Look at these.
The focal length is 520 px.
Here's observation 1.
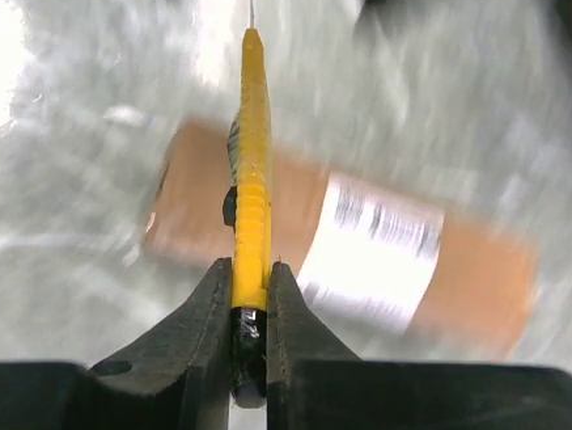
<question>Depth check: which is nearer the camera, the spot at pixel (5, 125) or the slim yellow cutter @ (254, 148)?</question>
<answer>the slim yellow cutter @ (254, 148)</answer>
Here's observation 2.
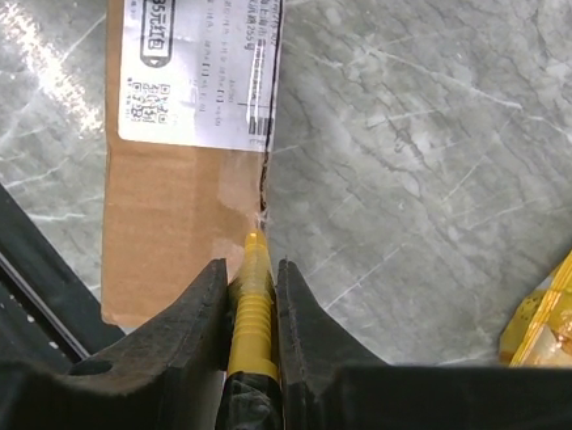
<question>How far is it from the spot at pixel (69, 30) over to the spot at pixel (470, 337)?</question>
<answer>around 29.4 cm</answer>
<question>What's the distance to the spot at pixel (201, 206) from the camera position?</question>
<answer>around 21.7 cm</answer>
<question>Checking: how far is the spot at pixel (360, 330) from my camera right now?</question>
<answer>around 31.5 cm</answer>
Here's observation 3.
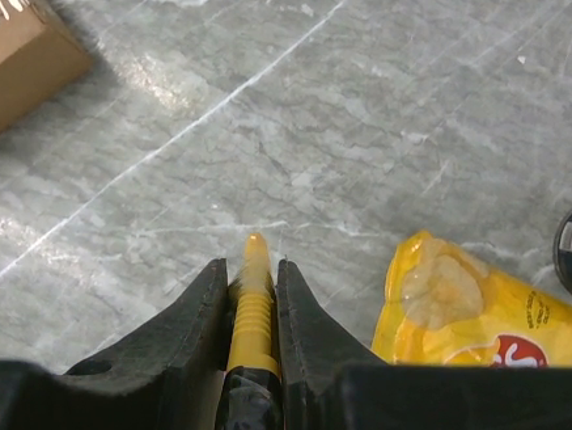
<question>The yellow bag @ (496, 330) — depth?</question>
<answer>around 29.7 cm</answer>
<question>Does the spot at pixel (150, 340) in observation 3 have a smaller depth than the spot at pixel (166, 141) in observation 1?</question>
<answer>yes</answer>
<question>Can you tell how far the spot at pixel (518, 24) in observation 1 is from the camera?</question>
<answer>around 41.6 cm</answer>
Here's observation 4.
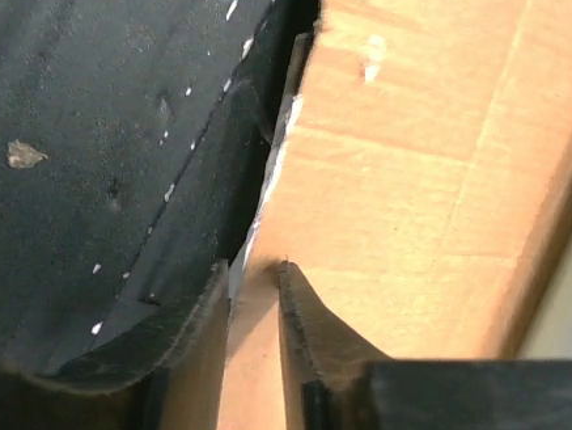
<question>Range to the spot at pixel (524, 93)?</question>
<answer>around 17.3 cm</answer>
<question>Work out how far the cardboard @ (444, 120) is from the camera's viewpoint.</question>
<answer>around 16.2 cm</answer>
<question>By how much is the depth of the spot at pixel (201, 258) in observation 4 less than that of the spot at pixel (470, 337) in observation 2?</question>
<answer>17.3 cm</answer>
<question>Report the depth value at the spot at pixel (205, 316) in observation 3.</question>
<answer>around 9.9 cm</answer>
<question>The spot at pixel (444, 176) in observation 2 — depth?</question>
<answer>around 30.1 cm</answer>
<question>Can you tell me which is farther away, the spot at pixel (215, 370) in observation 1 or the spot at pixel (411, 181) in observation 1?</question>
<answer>the spot at pixel (411, 181) in observation 1</answer>
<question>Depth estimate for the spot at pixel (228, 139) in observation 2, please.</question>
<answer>around 21.3 cm</answer>
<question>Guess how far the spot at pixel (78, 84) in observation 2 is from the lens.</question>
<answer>around 27.9 cm</answer>
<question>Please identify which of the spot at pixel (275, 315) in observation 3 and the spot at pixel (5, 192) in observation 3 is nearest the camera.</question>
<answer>the spot at pixel (275, 315) in observation 3</answer>
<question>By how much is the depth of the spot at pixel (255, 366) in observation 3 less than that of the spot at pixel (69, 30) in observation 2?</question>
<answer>17.9 cm</answer>
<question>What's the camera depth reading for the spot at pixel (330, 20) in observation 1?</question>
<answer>around 36.3 cm</answer>
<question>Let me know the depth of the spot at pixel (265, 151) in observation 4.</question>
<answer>around 14.7 cm</answer>
